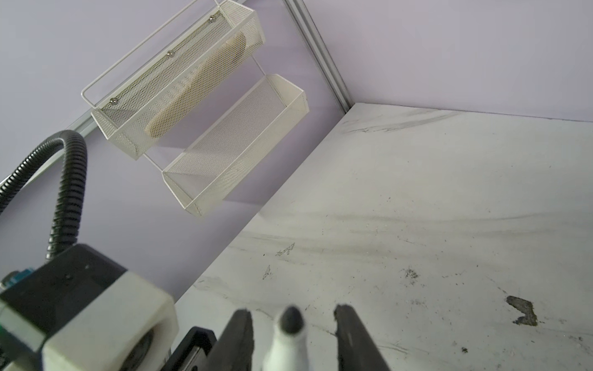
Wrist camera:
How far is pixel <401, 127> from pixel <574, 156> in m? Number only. 0.283
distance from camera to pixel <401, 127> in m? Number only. 0.607
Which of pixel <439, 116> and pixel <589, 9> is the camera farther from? pixel <439, 116>
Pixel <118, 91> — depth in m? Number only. 0.528
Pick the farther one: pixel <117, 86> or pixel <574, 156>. pixel <117, 86>
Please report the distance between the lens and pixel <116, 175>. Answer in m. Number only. 0.584
